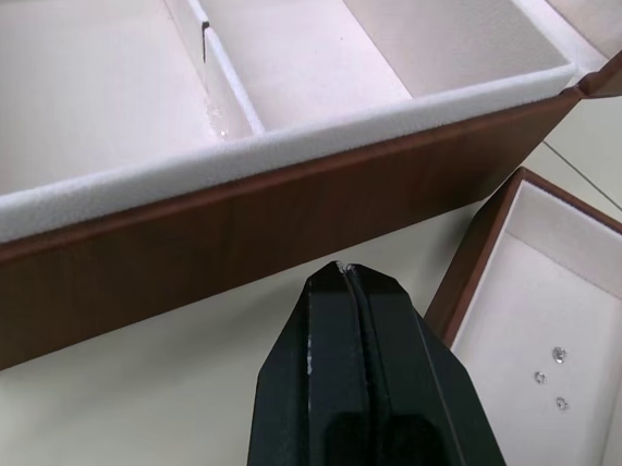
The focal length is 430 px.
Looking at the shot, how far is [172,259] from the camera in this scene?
0.333 ft

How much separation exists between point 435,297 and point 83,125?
13.7cm

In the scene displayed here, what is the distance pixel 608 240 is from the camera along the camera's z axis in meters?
0.140

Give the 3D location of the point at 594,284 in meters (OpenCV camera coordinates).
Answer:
(0.100, 0.018, 0.149)

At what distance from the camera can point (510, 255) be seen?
14.9cm

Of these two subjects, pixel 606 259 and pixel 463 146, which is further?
pixel 606 259

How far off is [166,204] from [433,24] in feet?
0.453

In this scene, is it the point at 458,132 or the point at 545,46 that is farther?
the point at 545,46

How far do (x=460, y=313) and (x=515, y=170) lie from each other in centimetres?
5.6

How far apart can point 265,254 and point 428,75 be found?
11.3cm

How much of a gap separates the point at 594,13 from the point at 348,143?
4.02 inches

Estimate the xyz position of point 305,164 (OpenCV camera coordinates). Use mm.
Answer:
(-1, -15, 97)

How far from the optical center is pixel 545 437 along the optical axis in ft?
0.399

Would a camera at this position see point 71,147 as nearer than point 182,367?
No

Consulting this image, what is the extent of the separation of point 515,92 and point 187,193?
0.290 ft

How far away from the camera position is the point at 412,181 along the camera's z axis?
124mm

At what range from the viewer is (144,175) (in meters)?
0.080

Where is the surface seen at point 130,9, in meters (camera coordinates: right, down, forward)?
(-0.076, -0.094, 0.179)

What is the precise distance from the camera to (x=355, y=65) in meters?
0.191

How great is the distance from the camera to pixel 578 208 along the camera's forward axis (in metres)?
0.138

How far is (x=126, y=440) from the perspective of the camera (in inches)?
4.27
